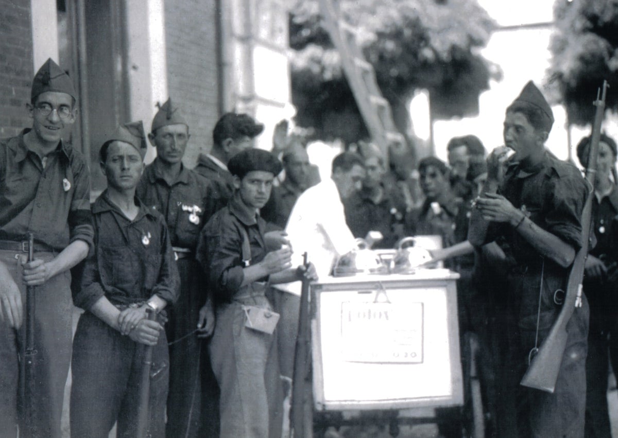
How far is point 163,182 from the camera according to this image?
16.6ft

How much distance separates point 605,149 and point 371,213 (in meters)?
2.09

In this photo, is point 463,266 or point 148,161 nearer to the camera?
point 463,266

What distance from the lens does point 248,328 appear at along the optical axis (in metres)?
4.56

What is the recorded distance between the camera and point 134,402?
13.9ft

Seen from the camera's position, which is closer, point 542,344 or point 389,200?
point 542,344

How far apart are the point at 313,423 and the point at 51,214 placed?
2.00m

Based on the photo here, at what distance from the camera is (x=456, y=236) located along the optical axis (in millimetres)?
6312

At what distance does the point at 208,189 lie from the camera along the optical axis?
5172 mm

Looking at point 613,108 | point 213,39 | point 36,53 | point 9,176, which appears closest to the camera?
point 9,176

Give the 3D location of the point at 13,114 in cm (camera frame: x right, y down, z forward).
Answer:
(-200, -71, 587)

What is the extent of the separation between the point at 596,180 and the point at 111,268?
3122 millimetres

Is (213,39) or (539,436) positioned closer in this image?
(539,436)

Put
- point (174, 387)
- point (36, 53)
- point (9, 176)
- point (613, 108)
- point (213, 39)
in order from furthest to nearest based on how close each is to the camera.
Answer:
point (613, 108), point (213, 39), point (36, 53), point (174, 387), point (9, 176)

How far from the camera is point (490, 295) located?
5766mm

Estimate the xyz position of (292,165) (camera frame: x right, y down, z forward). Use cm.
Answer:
(-13, -41, 670)

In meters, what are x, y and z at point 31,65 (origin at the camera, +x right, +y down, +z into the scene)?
(-1.94, -1.07, 6.04)

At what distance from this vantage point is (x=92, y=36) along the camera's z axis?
7.48 meters

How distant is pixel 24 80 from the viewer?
596cm

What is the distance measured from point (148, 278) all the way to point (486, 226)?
1.77 m

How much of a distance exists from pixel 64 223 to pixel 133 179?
1.31 feet

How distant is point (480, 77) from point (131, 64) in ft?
43.9

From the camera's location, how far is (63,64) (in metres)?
6.93
